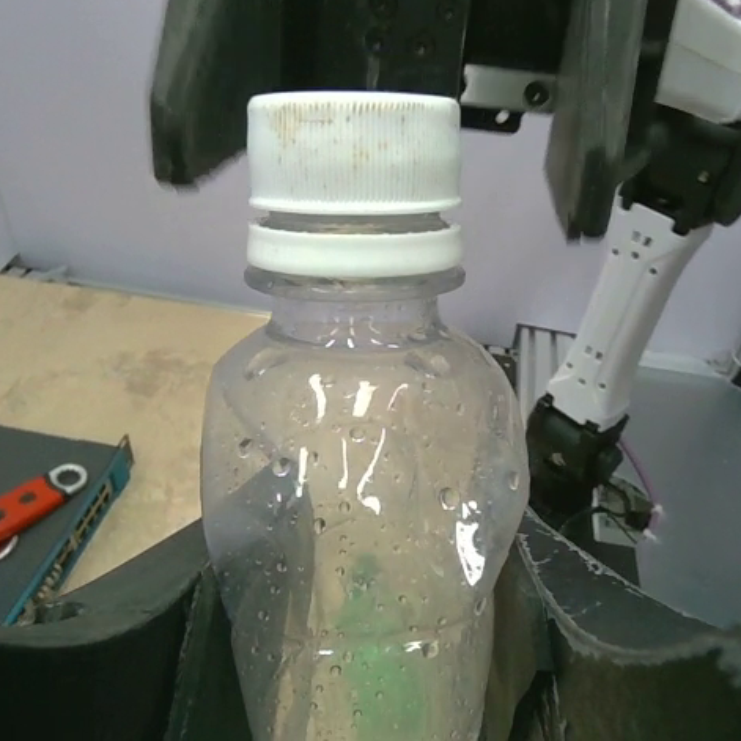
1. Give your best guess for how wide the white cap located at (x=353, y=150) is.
About 2.8 centimeters, judging by the image.
